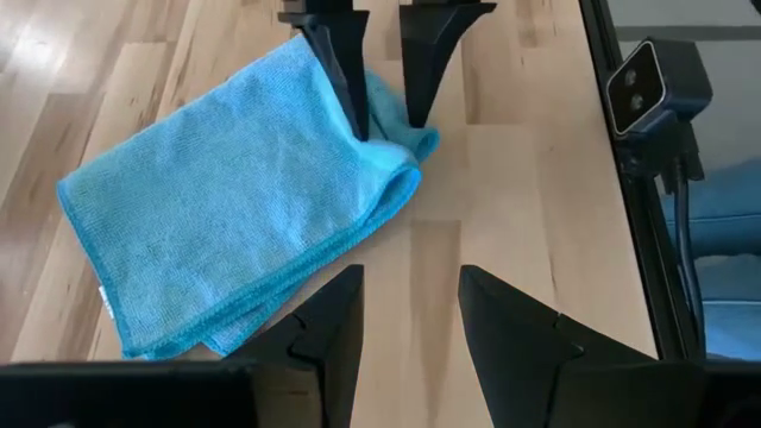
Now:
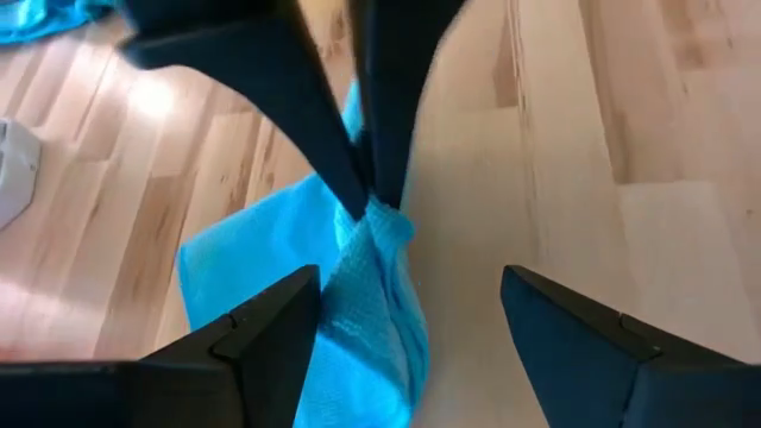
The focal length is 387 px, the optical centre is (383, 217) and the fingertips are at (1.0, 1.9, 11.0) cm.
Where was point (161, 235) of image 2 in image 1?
[62, 149]
